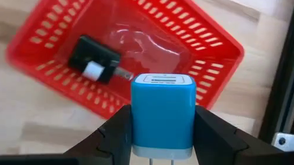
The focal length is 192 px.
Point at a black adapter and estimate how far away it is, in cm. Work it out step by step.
Location: (95, 60)
Edge pixels: (93, 80), (110, 48)
Span in pixels = sqrt((110 - 93)^2 + (80 - 48)^2) = 36 px
Physical span ≈ 3.1 cm
Distance = focal length * physical span / span in pixels = 192 * 3.1 / 36 = 16.5 cm
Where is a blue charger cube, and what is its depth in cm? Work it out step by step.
Location: (164, 113)
Edge pixels: (132, 121), (194, 121)
Span in pixels = 194 - 132 = 62 px
Physical span ≈ 2.9 cm
Distance = focal length * physical span / span in pixels = 192 * 2.9 / 62 = 9.0 cm
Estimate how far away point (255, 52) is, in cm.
23.8
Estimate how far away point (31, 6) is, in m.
0.176
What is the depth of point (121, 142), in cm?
7.5
